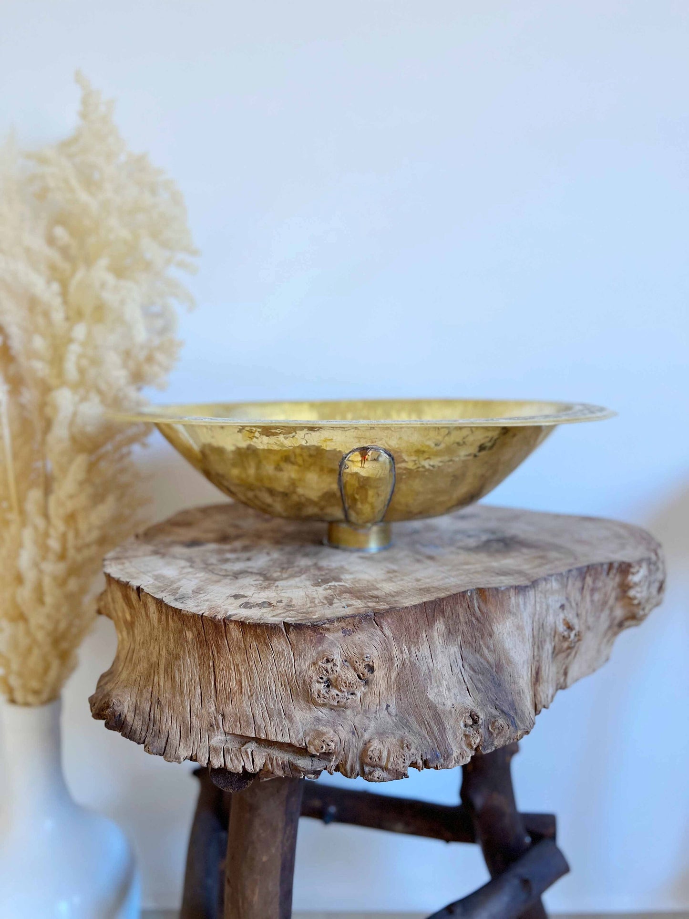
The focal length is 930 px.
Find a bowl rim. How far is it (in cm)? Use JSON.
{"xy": [312, 424], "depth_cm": 69.8}
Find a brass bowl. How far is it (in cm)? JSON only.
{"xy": [361, 454], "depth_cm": 71.8}
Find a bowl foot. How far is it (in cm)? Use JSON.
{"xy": [359, 537], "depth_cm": 83.9}
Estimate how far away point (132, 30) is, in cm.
106.2
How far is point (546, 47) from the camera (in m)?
1.052
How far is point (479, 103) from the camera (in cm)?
106.9
